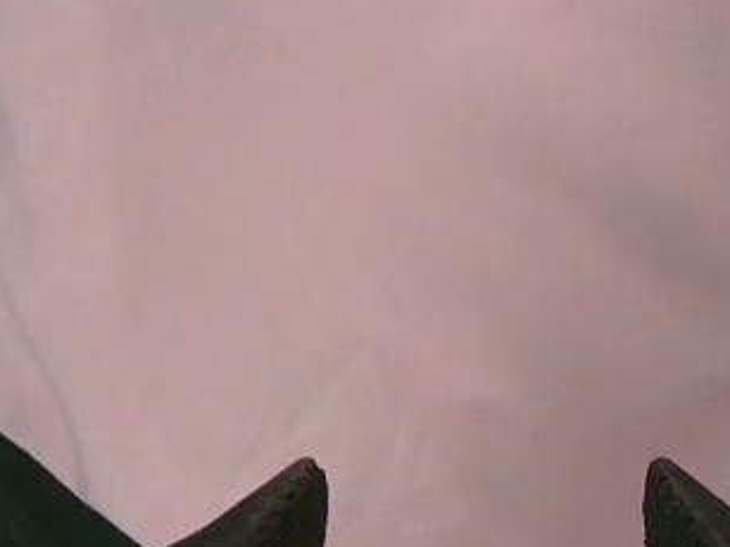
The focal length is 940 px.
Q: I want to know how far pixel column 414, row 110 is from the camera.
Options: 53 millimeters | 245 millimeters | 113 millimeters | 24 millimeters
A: 245 millimeters
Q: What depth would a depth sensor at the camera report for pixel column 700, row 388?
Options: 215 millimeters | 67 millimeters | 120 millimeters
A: 215 millimeters
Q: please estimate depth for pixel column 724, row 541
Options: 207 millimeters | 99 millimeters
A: 99 millimeters
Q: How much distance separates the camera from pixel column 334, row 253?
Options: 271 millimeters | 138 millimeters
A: 271 millimeters
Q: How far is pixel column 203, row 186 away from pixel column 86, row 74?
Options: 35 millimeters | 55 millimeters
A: 55 millimeters
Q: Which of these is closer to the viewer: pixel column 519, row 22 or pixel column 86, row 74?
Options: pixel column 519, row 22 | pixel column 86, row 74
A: pixel column 519, row 22
